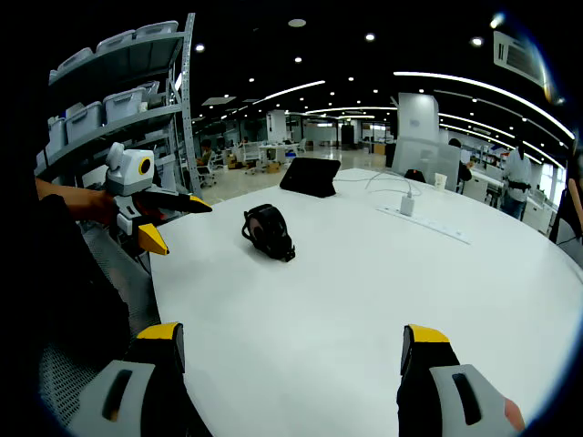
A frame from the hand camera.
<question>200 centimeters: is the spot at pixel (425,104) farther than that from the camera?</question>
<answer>yes</answer>
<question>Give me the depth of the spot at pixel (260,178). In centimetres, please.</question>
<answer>387</answer>
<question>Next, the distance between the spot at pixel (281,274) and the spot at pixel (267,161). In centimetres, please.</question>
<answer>478</answer>
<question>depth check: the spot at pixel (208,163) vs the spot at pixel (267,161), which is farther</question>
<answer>spot at pixel (267,161)</answer>
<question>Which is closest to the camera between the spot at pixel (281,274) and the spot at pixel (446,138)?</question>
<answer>spot at pixel (281,274)</answer>
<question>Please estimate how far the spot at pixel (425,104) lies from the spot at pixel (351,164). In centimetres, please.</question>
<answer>264</answer>
